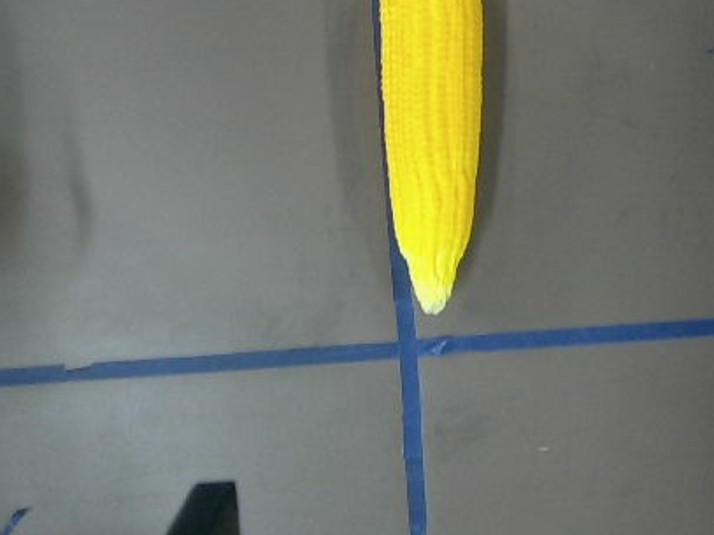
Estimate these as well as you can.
forward reach from fingertips to the corn located at (430, 14) - 0.239 meters
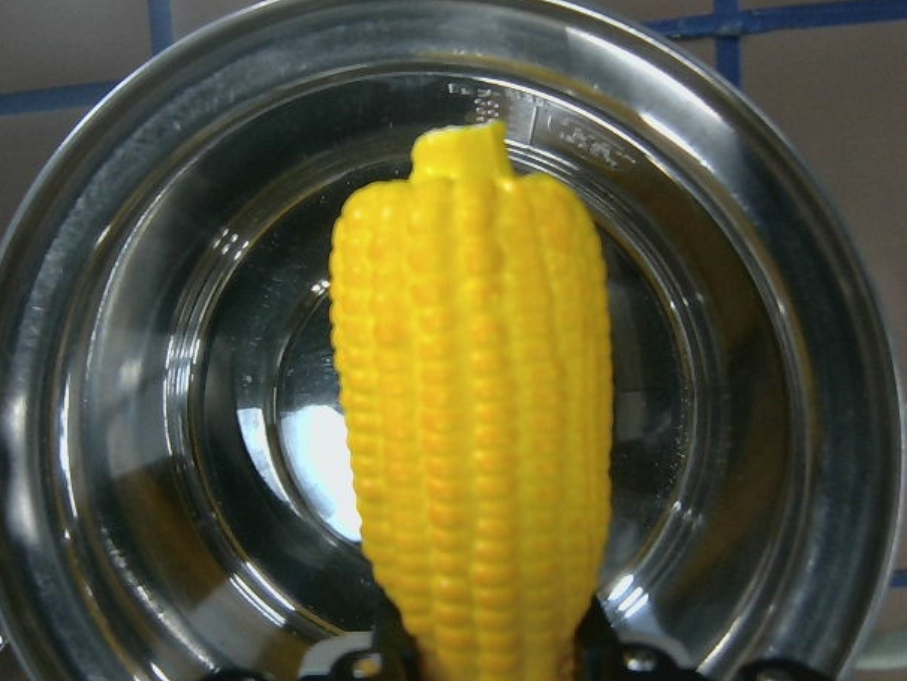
forward reach from fingertips to the round shiny steel pot located at (144, 362) - 0.082 meters
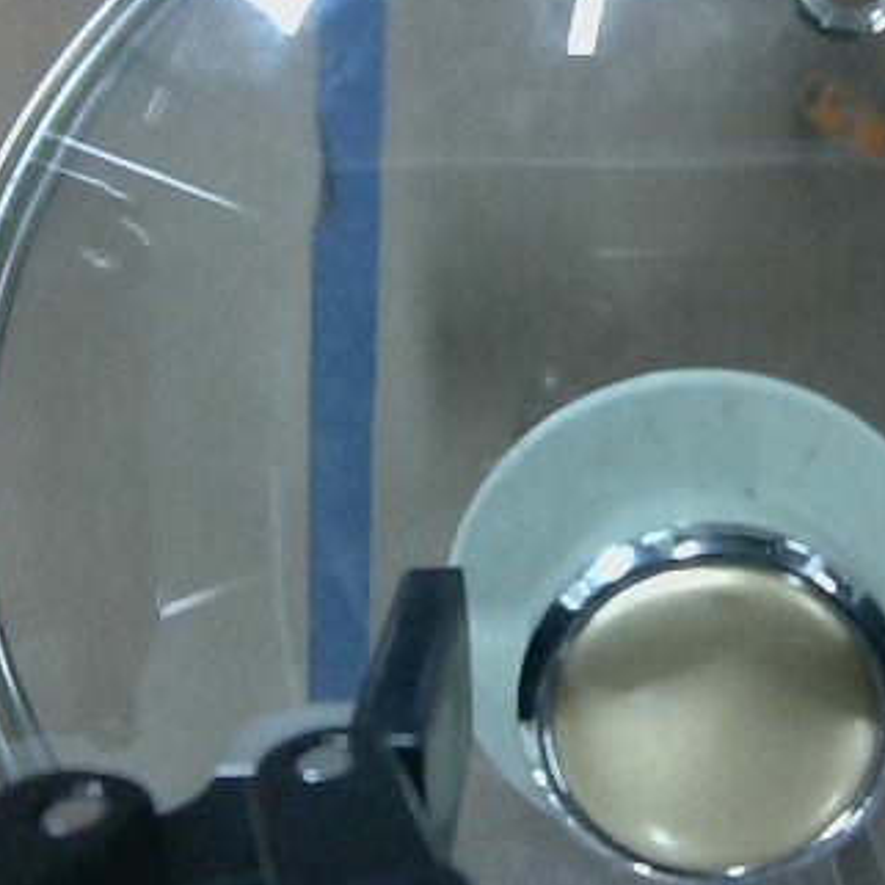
forward reach from fingertips to the lid located at (599, 70) - 0.056 meters
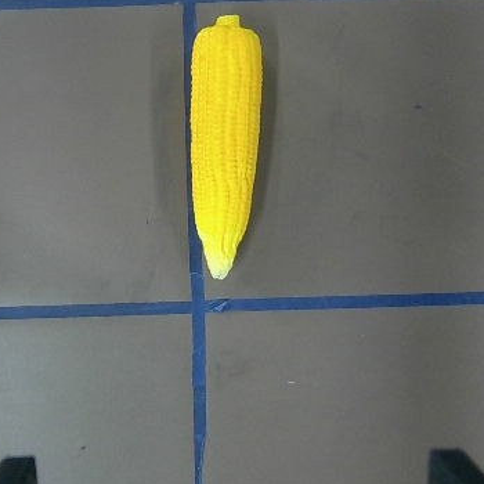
forward reach from fingertips to the corn located at (226, 61) - 0.301 meters
